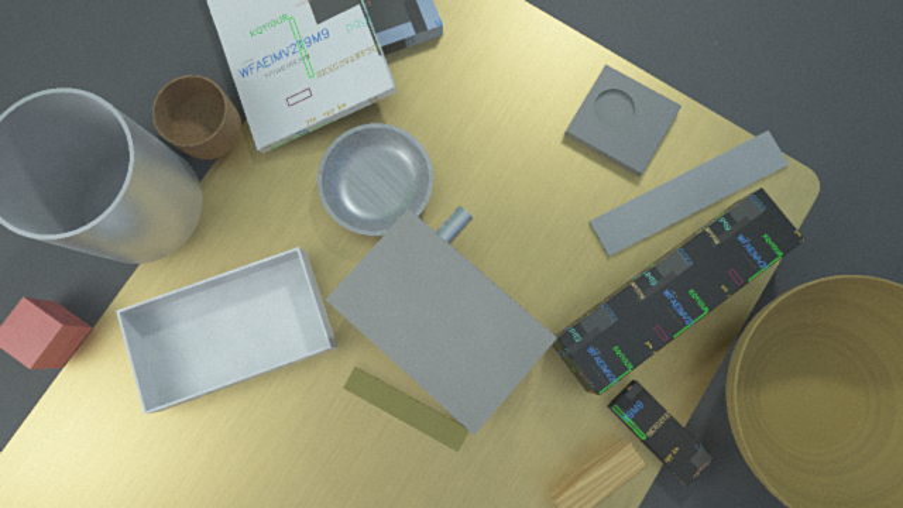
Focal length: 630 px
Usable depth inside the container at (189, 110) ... 0.026 m
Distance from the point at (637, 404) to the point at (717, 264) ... 0.105 m
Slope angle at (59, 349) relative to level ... 90°
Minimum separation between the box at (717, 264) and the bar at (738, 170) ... 0.006 m
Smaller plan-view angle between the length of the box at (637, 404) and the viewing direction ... 41°
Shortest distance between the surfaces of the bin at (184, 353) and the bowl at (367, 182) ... 0.030 m
